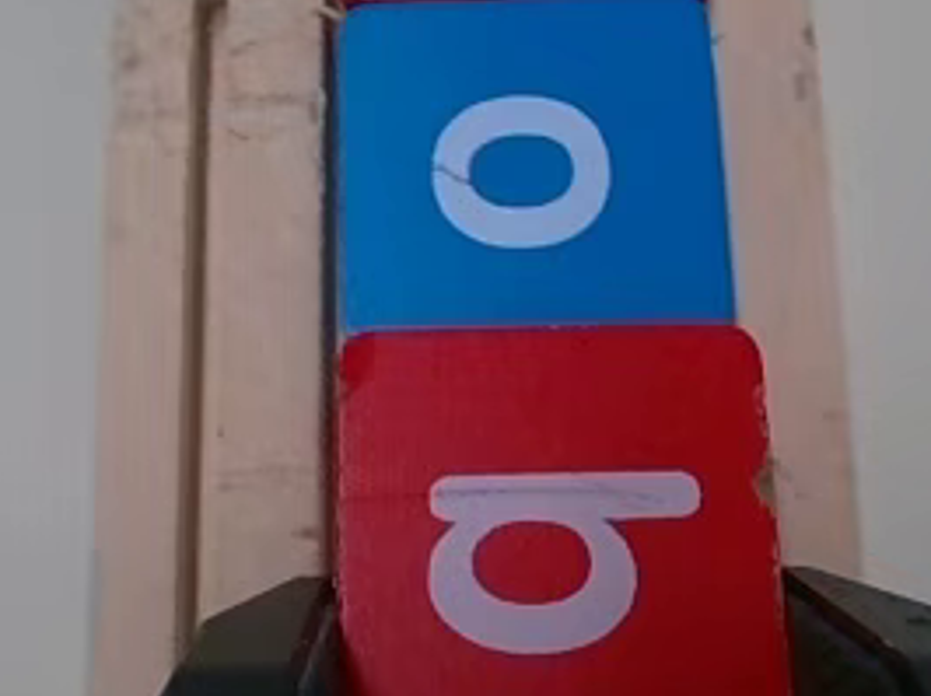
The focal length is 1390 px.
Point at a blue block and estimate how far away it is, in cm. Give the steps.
Pixel: (575, 194)
Endpoints: (336, 165), (717, 157)
Apparent size = √((717 - 336)² + (165 - 157)²) = 381 px
Actual size ≈ 3.0 cm
Depth = focal length × actual size / apparent size = 1390 × 3.0 / 381 = 10.9 cm
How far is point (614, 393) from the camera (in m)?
0.099
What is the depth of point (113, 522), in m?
0.120
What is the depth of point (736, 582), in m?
0.093
